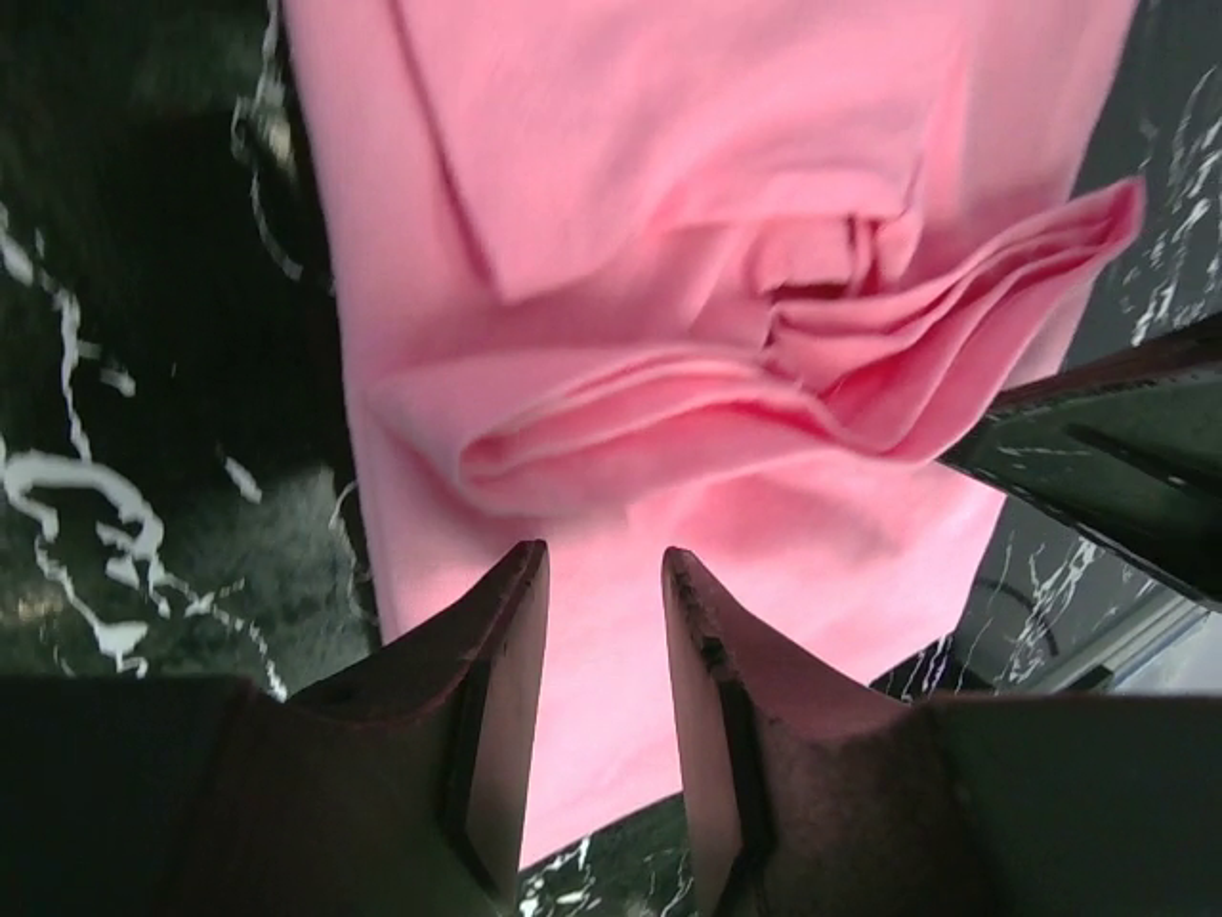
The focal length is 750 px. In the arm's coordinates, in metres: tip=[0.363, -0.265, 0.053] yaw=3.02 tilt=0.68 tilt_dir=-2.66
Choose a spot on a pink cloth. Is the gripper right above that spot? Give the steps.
Pink cloth: pixel (579, 191)
Going straight down, the gripper lands at: (548, 510)
Gap right in the image ≈ 0.010 m
Gap up in the image ≈ 0.067 m
Image right, in the arm's axes = (cos(yaw), sin(yaw)) = (cos(3.02), sin(3.02)) = (-0.993, 0.121)
Image up, in the arm's axes = (-sin(yaw), cos(yaw)) = (-0.121, -0.993)
Move = gap right · image right + gap up · image up = 0.010 · (-0.993, 0.121) + 0.067 · (-0.121, -0.993) = (-0.018, -0.065) m
New position = tip + move = (0.363, -0.265) + (-0.018, -0.065) = (0.345, -0.330) m
Length of the move = √((-0.018)² + (-0.065)²) = 0.067 m
Lined up (within 0.02 m)? 0.067 ≥ 0.02, so no
